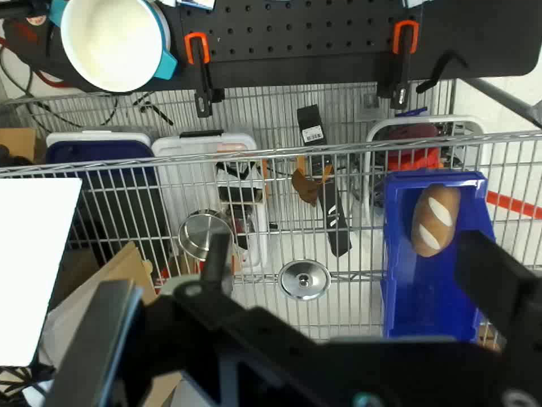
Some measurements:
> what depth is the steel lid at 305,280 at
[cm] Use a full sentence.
The range from the camera to the steel lid at 305,280 is 75.0 cm.
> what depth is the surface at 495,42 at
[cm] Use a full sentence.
The range from the camera to the surface at 495,42 is 52.4 cm.
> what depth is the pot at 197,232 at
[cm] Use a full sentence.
The range from the camera to the pot at 197,232 is 74.1 cm.
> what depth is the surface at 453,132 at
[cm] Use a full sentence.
The range from the camera to the surface at 453,132 is 109.2 cm.
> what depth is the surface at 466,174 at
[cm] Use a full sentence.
The range from the camera to the surface at 466,174 is 58.6 cm.
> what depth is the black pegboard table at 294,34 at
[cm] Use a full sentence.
The range from the camera to the black pegboard table at 294,34 is 53.8 cm.
